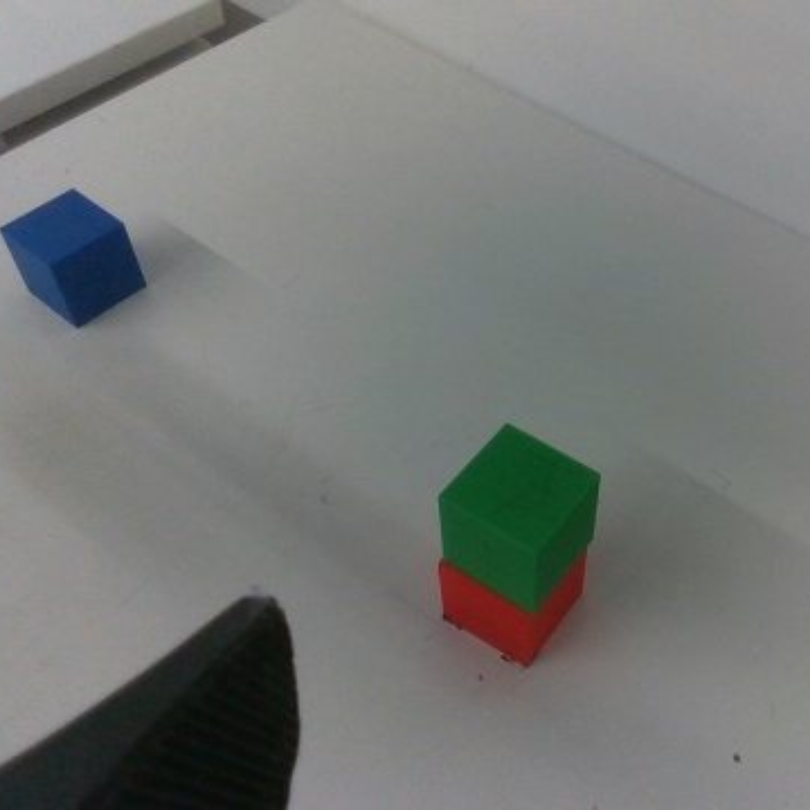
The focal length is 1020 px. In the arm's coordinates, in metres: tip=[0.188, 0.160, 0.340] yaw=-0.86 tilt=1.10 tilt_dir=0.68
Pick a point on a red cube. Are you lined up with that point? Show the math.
Red cube: at (507, 608)
Spot straight below the gripper: below the picture
Error right in the picture ≈ -0.013 m
Error up in the picture ≈ 0.178 m
Picture right, in the arm's axes = (cos(yaw), sin(yaw)) = (cos(-0.86), sin(-0.86)) = (0.652, -0.758)
Picture up, in the arm's axes = (-sin(yaw), cos(yaw)) = (0.758, 0.652)
Move = error right * picture right + error up * picture up = -0.013 * (0.652, -0.758) + 0.178 * (0.758, 0.652) = (0.126, 0.126) m
Target = tip + move = (0.188, 0.160) + (0.126, 0.126) = (0.314, 0.286) m
Length of the move = sqrt(0.126^2 + 0.126^2) = 0.178 m
Lined up (within 0.02 m)? 0.178 >= 0.02, so no
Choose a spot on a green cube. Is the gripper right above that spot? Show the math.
Green cube: at (518, 507)
Spot straight below the gripper: below the picture
Error right in the picture ≈ -0.009 m
Error up in the picture ≈ 0.191 m
Picture right, in the arm's axes = (cos(yaw), sin(yaw)) = (cos(-0.86), sin(-0.86)) = (0.652, -0.758)
Picture up, in the arm's axes = (-sin(yaw), cos(yaw)) = (0.758, 0.652)
Move = error right * picture right + error up * picture up = -0.009 * (0.652, -0.758) + 0.191 * (0.758, 0.652) = (0.139, 0.131) m
Target = tip + move = (0.188, 0.160) + (0.139, 0.131) = (0.327, 0.291) m
Length of the move = sqrt(0.139^2 + 0.131^2) = 0.191 m
Lined up (within 0.02 m)? 0.191 >= 0.02, so no
